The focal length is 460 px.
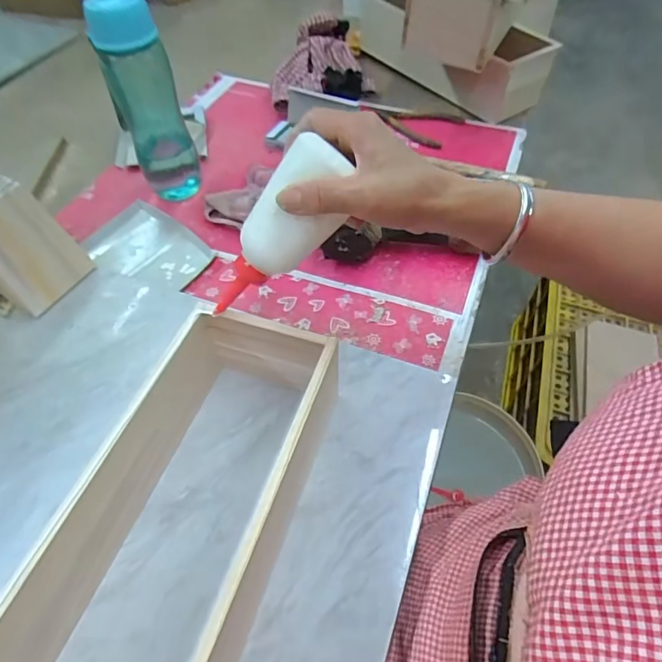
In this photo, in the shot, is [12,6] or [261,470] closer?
[261,470]

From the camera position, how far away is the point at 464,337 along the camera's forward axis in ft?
1.59

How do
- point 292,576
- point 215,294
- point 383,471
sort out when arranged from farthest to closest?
point 215,294
point 383,471
point 292,576

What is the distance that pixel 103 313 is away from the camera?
49.6cm

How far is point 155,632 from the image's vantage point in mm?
321

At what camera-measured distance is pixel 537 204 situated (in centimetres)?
33.2

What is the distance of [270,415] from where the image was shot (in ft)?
1.37

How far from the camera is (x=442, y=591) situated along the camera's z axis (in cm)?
34.6

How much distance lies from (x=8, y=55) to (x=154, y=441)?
93.0 centimetres

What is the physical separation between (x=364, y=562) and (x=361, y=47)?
91.7cm

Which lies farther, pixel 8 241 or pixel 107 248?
pixel 107 248

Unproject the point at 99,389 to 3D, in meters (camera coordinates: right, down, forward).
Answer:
(-0.222, 0.057, 0.440)

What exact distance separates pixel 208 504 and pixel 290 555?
79 mm

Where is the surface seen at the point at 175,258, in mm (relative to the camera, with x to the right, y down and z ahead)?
(-194, -91, 571)

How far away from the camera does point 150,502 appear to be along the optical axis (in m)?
0.38

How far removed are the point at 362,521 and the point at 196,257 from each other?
14.65 inches

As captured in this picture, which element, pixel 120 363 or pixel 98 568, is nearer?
pixel 98 568

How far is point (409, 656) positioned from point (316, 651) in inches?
2.68

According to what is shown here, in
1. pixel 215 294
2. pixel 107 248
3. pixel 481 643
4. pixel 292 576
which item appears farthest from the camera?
pixel 107 248

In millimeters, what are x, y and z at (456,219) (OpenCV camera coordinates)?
(90, -80, 327)

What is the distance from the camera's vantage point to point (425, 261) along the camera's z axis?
0.55 metres

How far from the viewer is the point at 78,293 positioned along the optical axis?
20.39 inches

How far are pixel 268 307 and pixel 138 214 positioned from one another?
0.25m
